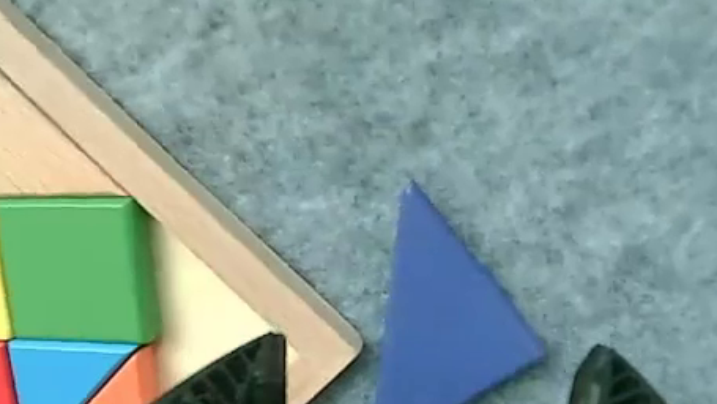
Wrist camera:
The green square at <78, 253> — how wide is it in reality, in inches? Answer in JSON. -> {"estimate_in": 1.4}
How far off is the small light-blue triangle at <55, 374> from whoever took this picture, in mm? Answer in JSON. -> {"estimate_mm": 173}
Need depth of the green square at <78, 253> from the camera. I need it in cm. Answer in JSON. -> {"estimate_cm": 16.4}
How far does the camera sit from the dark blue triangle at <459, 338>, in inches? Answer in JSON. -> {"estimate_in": 5.8}
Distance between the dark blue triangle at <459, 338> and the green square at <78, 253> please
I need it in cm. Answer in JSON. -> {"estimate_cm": 8.8}
